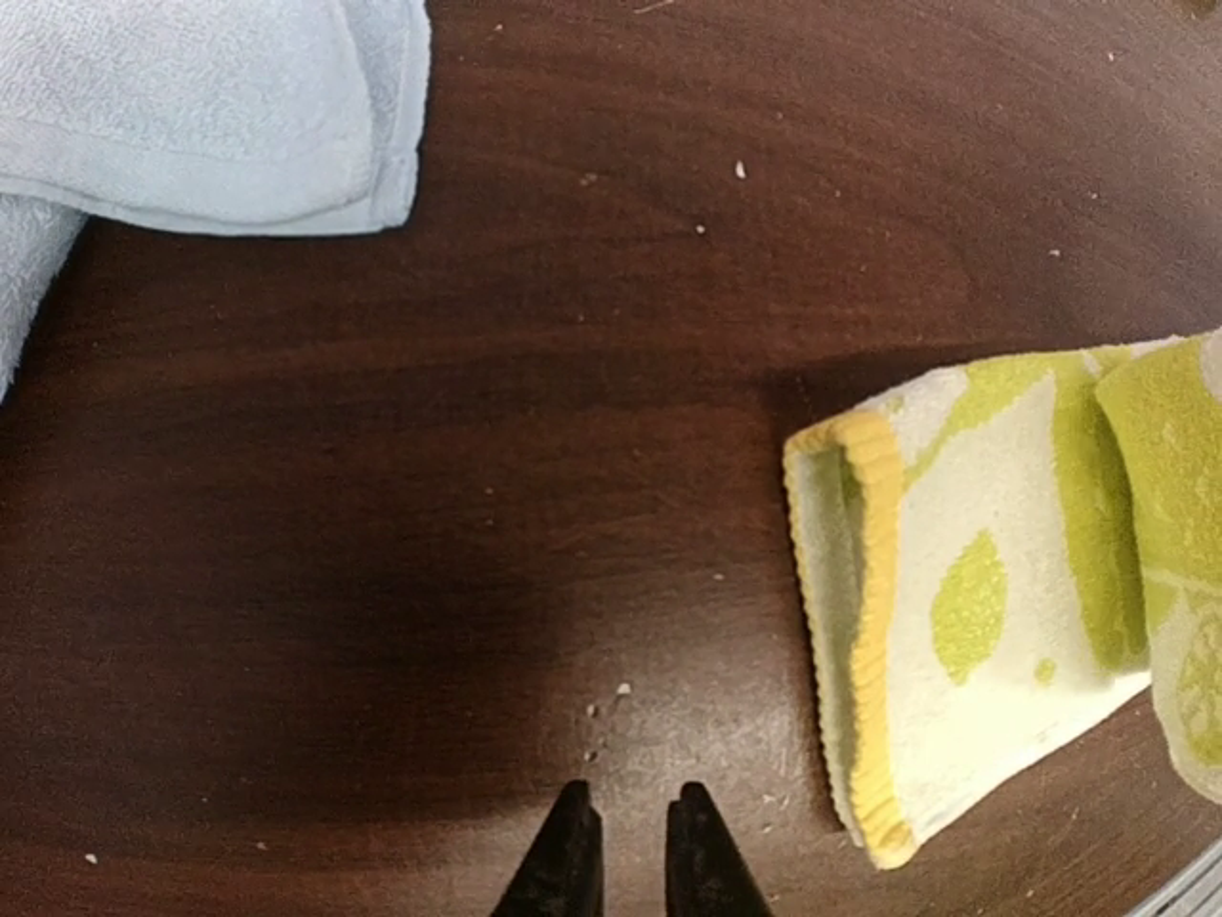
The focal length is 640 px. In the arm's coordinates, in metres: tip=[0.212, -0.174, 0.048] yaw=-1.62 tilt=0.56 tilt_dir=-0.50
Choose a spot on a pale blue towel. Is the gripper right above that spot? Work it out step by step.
Pale blue towel: pixel (191, 106)
Spot straight below the gripper: (583, 734)
Error right in the image ~ -0.089 m
Error up in the image ~ 0.126 m
Image right, in the arm's axes = (cos(yaw), sin(yaw)) = (cos(-1.62), sin(-1.62)) = (-0.049, -0.999)
Image up, in the arm's axes = (-sin(yaw), cos(yaw)) = (0.999, -0.049)
Move = error right * image right + error up * image up = -0.089 * (-0.049, -0.999) + 0.126 * (0.999, -0.049) = (0.130, 0.083) m
Goal = tip + move = (0.212, -0.174) + (0.130, 0.083) = (0.342, -0.091) m
Distance to move = sqrt(0.130**2 + 0.083**2) = 0.154 m
Lined up (within 0.02 m)? 0.154 >= 0.02, so no
